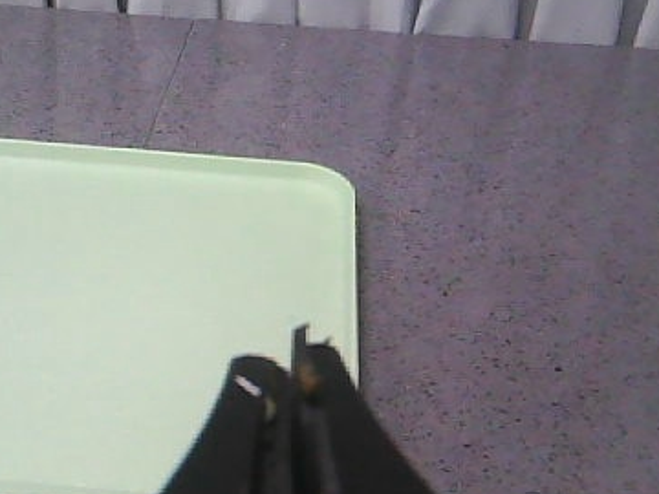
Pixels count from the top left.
Depth comparison between the spot at pixel column 97, row 180 and the spot at pixel column 418, row 107: which is farther?
=> the spot at pixel column 418, row 107
Please determine how far apart the spot at pixel column 97, row 180 and the spot at pixel column 403, row 443 are.
=> 0.25 m
What distance is the spot at pixel column 74, row 66 from the camera at?
=> 0.68 m
is the camera less than 0.2 m away from the spot at pixel column 403, row 443
=> no
Estimate how far the spot at pixel column 614, row 425 lies from the spot at pixel column 149, row 42 in the physical scene.
=> 0.47 m
How far does the camera sit from the spot at pixel column 614, row 425?
=> 0.42 m
I want to know how far the spot at pixel column 154, row 132 is from the camera.
=> 0.60 m
Now find how far the spot at pixel column 418, row 107 is from the spot at pixel column 74, row 66.
=> 0.26 m
